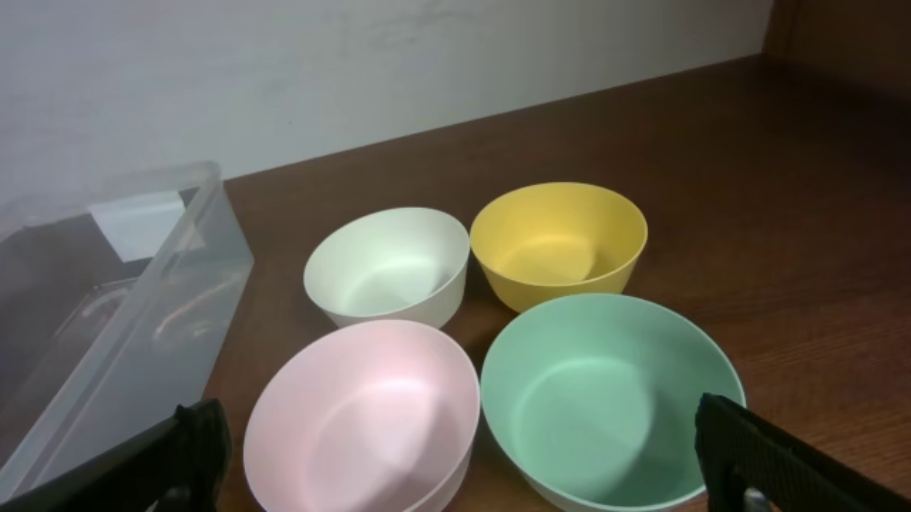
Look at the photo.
To be at the container seen at x=128, y=260, must the teal cup seen at x=602, y=364 go farther from the camera or closer to it?
Answer: farther
The yellow cup seen at x=558, y=232 stays where it is. Does the container seen at x=128, y=260 need to be moved left or right to reach it?
Answer: right
Horizontally speaking, does the teal cup seen at x=602, y=364 need to move left or right to be in the middle of the image?
Answer: left
To place the yellow cup seen at x=558, y=232 at the teal cup seen at x=602, y=364, would a person move it down or up in the picture?
Answer: down
Which way does the container seen at x=128, y=260 have to go in the picture to reach the teal cup seen at x=602, y=364? Up or down?
Answer: down
If we drive the gripper forward 10 centimetres, do the fingertips go past the point where they'd be even with the yellow cup seen at x=558, y=232? Reply YES or NO.
Answer: NO
